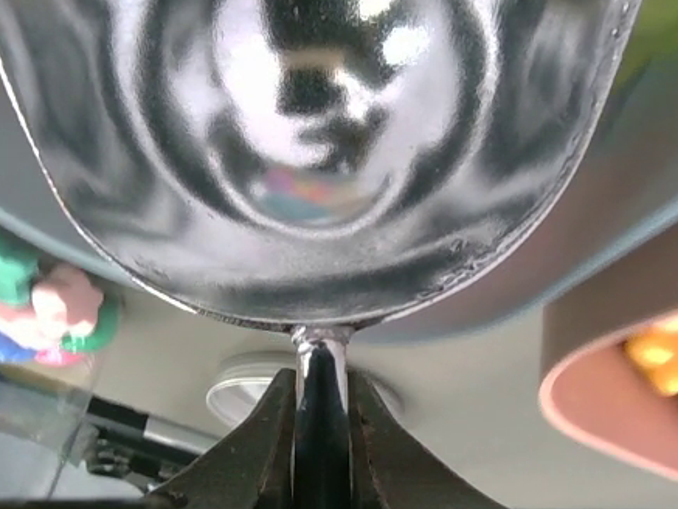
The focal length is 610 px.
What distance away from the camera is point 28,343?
0.675ft

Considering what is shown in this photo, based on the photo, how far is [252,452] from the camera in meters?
0.091

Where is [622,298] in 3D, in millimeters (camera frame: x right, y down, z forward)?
(46, 7, 98)

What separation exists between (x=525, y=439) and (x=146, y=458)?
10.34 inches

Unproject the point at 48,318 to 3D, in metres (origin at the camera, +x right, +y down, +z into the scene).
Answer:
(-0.093, 0.021, 0.193)

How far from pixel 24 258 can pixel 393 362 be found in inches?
5.05

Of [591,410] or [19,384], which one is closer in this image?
[591,410]

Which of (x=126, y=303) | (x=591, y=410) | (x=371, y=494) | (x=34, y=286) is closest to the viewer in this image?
(x=371, y=494)

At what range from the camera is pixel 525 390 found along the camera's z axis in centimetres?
22.4

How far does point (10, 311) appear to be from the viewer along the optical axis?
0.194 metres

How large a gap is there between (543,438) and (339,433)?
0.624 ft

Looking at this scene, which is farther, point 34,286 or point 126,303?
point 126,303

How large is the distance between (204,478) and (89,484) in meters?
0.448

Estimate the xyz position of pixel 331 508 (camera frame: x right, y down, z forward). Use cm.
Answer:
(-0.1, 4.0, 9.4)

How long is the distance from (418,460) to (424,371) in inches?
5.47

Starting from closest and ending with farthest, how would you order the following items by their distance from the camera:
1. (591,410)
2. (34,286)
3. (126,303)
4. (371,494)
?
(371,494) → (591,410) → (34,286) → (126,303)

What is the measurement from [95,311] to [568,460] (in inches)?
8.65

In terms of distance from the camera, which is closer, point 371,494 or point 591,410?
point 371,494

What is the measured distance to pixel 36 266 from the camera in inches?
7.40

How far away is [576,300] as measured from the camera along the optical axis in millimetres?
108

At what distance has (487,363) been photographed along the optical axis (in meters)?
0.211

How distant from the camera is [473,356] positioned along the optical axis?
20.8cm

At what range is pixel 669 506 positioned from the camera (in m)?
0.315
